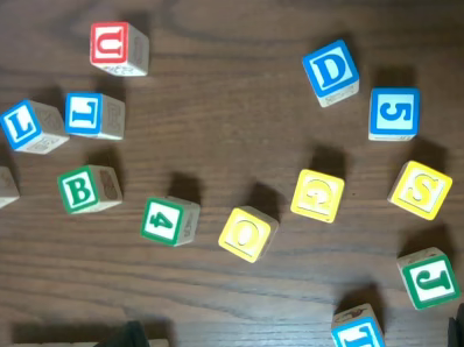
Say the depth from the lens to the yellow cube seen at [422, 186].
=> approximately 9.5 in
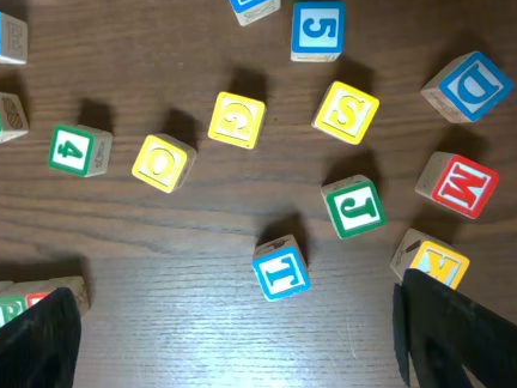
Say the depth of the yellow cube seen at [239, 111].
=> approximately 9.5 in
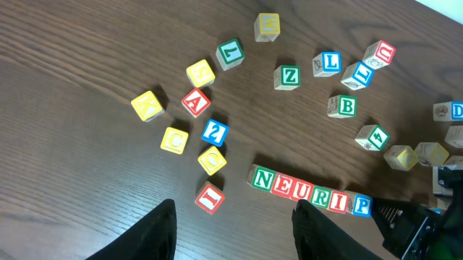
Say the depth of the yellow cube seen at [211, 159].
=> approximately 12.5 in
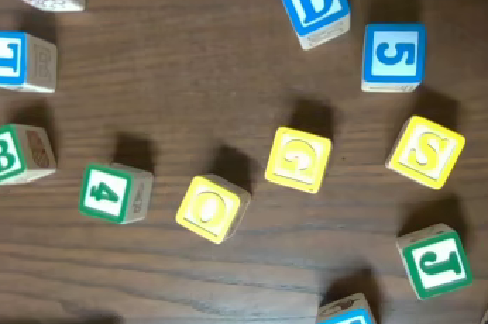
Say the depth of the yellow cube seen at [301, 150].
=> approximately 9.6 in
